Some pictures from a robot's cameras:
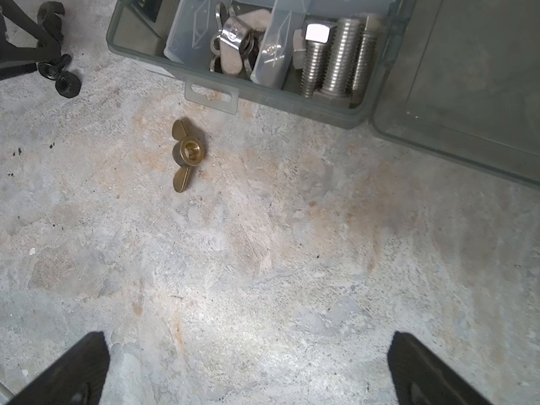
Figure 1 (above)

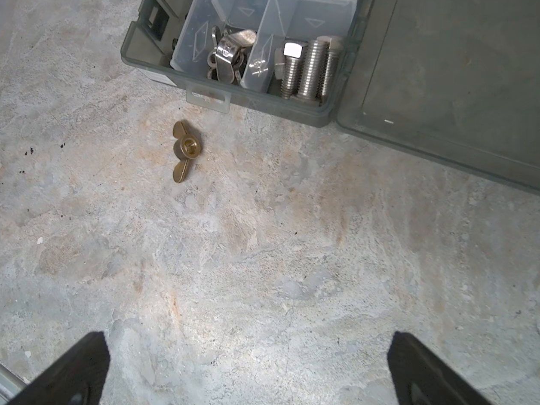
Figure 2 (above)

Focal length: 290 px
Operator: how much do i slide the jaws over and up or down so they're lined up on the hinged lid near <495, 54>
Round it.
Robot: Right 20 cm and up 7 cm.
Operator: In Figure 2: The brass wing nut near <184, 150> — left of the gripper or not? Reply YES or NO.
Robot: YES.
